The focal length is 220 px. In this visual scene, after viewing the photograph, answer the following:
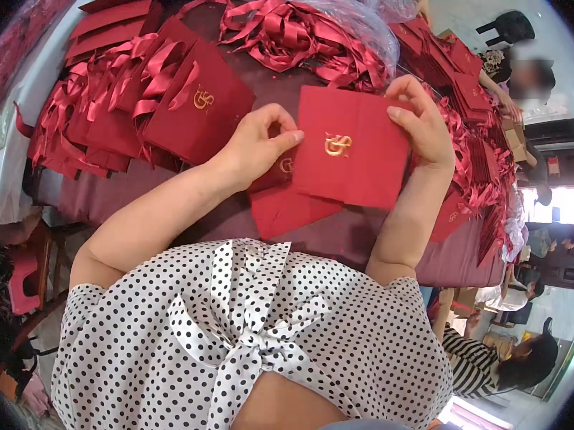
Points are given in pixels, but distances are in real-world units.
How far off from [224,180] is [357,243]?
0.25 meters

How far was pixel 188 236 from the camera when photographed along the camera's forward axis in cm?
26.9

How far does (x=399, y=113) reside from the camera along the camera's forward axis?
7.86 inches

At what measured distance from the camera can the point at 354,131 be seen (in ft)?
0.78

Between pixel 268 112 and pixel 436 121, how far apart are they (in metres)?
0.20

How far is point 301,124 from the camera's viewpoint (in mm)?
251

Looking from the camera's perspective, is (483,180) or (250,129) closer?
(250,129)

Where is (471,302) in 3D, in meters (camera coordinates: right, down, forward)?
(1.555, 0.740, 1.248)

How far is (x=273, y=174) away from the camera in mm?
298

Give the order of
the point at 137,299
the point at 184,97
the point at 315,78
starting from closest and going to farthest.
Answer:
1. the point at 137,299
2. the point at 184,97
3. the point at 315,78

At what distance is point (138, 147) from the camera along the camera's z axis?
0.646ft

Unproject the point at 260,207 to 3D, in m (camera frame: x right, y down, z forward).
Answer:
(-0.037, -0.010, 0.302)

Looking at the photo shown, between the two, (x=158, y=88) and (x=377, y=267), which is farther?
(x=377, y=267)

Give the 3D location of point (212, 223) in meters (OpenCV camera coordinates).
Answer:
(-0.099, 0.011, 0.281)

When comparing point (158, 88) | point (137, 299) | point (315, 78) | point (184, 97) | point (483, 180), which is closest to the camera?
point (137, 299)

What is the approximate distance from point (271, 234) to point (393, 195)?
0.18m

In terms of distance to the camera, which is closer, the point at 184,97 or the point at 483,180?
the point at 184,97

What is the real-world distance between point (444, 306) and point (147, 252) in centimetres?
96.9

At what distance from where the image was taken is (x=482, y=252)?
0.56 metres

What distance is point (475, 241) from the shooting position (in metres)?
0.56

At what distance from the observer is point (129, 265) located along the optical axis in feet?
0.62

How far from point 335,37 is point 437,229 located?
1.591ft

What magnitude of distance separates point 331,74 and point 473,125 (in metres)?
0.58
